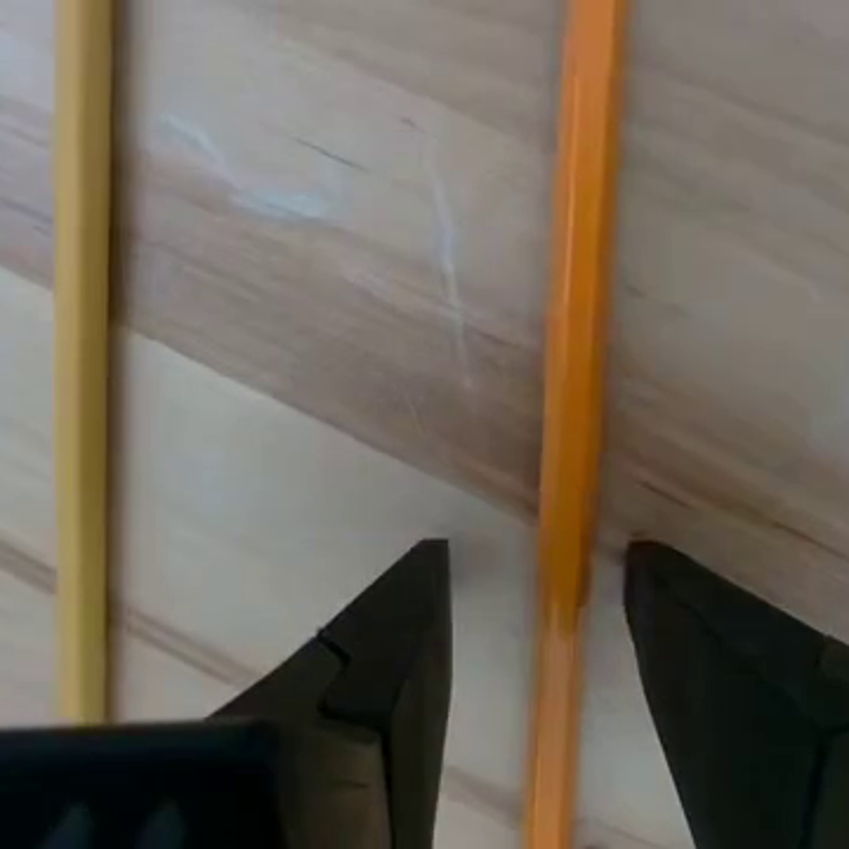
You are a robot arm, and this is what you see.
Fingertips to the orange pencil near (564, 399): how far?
about 27 millimeters

